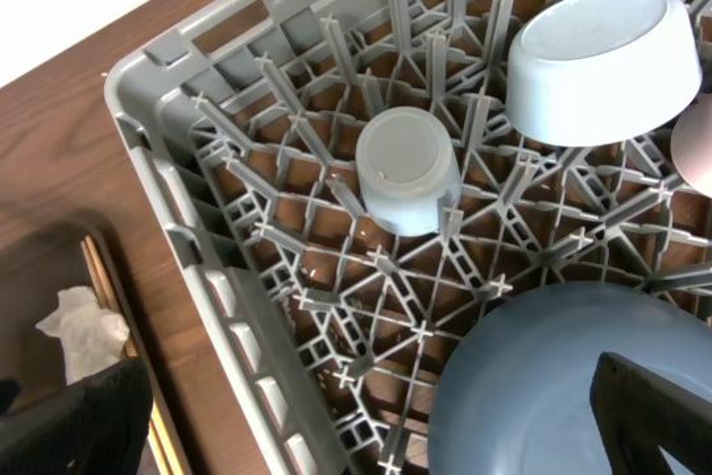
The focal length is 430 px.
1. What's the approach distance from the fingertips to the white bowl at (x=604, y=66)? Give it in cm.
17.9 cm.
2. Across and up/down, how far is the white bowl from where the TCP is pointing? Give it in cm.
Right by 12.5 cm, up by 5.9 cm.
